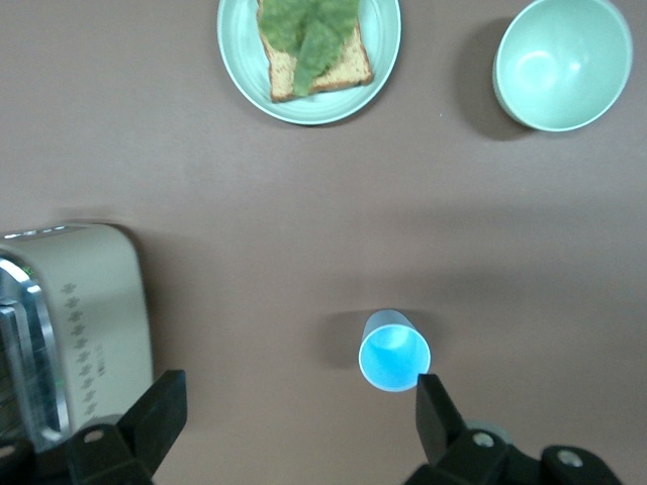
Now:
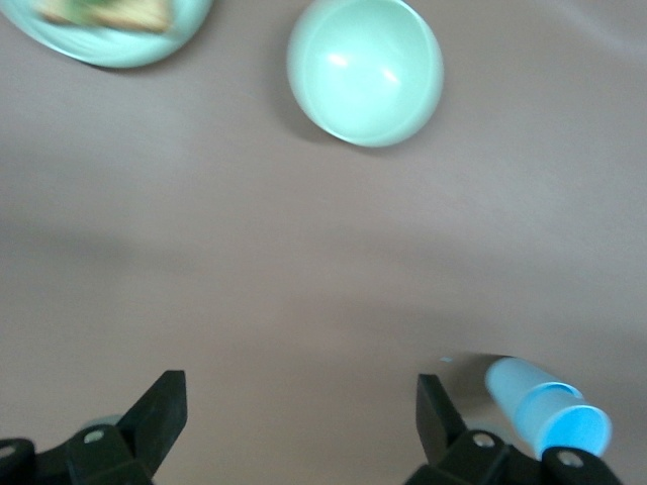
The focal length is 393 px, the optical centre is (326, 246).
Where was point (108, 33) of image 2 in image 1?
[323, 97]
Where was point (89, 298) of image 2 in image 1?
[336, 320]
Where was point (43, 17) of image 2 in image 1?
[276, 99]
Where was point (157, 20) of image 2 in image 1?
[363, 74]
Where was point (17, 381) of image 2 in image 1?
[291, 399]
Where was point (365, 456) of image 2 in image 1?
[602, 419]
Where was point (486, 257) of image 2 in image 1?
out of view
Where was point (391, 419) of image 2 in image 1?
[622, 380]
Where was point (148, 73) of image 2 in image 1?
[354, 119]
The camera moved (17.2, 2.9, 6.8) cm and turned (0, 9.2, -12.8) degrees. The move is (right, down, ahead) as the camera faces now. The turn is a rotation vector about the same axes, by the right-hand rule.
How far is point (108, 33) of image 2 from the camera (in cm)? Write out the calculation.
Same point in image 1: (323, 97)
Lens distortion: small
Without the rotation = (323, 97) rotated by (0, -9.2, 12.8) degrees = (293, 92)
Disparity in x = 293 - 108 = 185 px
Pixels from centre = 293 - 326 = -33 px
Depth = (focal length * move right - pixels from centre * move ahead) / disparity = (393 * 17.2 - (-33) * 6.8) / 185 = (6759.6 - (-224.4)) / 185 = 6984 / 185 = 37.8 cm
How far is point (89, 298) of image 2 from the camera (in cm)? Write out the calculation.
Same point in image 1: (336, 320)
Lens distortion: small
Without the rotation = (336, 320) rotated by (0, -9.2, 12.8) degrees = (256, 314)
Disparity in x = 256 - 89 = 167 px
Pixels from centre = 256 - 326 = -70 px
Depth = (focal length * move right - pixels from centre * move ahead) / disparity = (393 * 17.2 - (-70) * 6.8) / 167 = (6759.6 - (-476)) / 167 = 7235.6 / 167 = 43.3 cm
